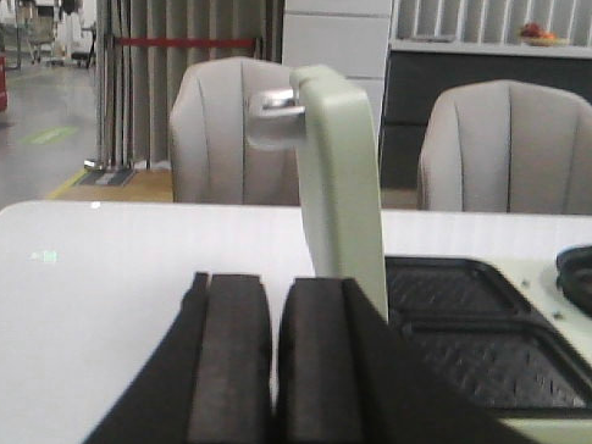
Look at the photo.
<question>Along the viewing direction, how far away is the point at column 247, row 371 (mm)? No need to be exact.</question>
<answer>88</answer>
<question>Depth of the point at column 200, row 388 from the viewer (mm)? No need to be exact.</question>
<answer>84</answer>
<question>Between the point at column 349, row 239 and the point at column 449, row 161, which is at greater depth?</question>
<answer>point at column 449, row 161</answer>
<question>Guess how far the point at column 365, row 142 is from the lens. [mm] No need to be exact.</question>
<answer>310</answer>
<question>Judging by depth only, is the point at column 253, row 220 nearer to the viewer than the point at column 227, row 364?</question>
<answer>Nope.</answer>
